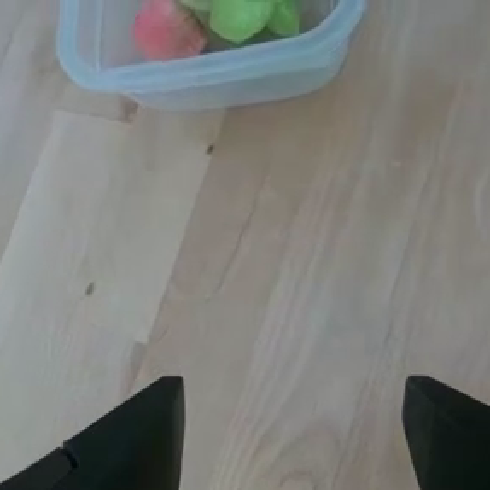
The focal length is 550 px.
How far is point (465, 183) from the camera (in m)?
0.21
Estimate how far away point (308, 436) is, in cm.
21.2
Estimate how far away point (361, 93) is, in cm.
23.1
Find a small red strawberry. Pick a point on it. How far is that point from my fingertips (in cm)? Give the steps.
Where the fingertips would meet: pixel (299, 406), depth ≈ 11.0 cm
Small red strawberry: pixel (169, 38), depth ≈ 23.5 cm
Ahead = object depth - fingertip depth = 23.5 - 11.0 = 12.5 cm
Right of the fingertips ≈ -4.4 cm
Down from the fingertips ≈ -13.5 cm
Straight-line distance = √(ahead² + right² + down²) = √(12.5² + (-4.4)² + (-13.5)²) = 18.9 cm
